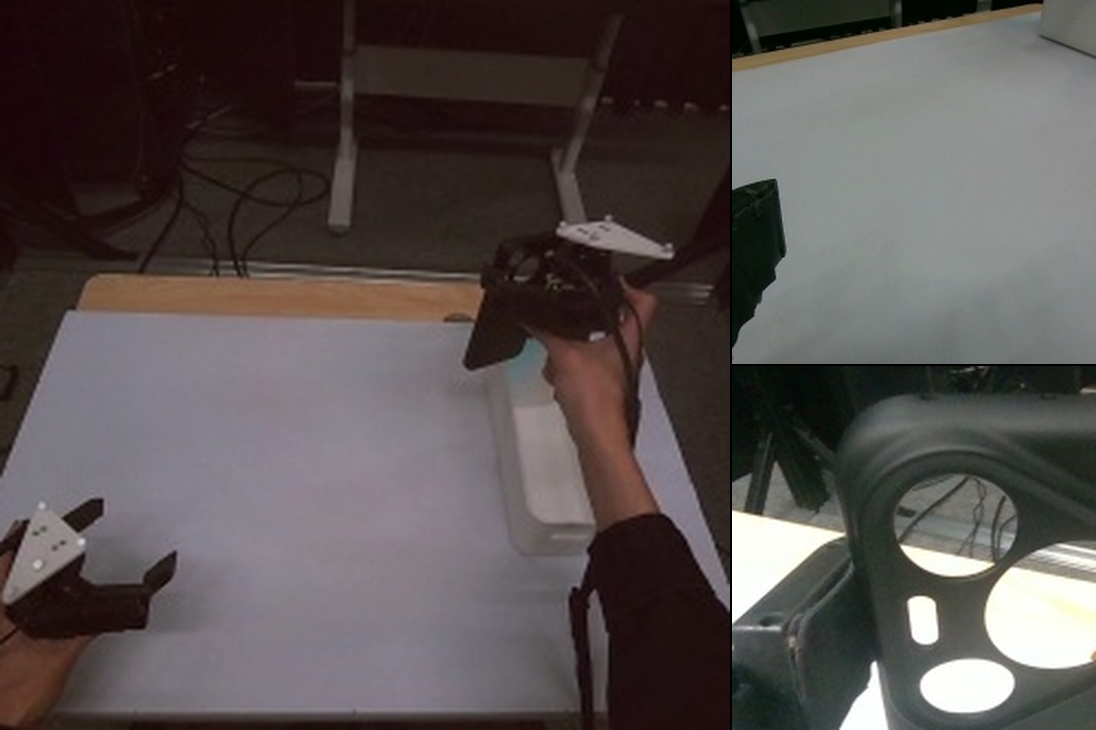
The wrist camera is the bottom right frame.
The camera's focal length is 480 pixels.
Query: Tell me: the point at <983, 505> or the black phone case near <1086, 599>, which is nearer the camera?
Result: I'd say the black phone case near <1086, 599>.
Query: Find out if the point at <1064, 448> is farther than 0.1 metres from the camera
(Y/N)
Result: N
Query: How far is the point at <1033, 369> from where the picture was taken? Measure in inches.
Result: 72 inches from the camera.
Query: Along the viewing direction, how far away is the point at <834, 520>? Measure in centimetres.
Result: The point at <834, 520> sits about 169 centimetres away.
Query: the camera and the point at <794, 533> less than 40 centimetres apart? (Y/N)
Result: N
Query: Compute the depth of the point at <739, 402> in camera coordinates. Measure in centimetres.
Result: Around 153 centimetres.
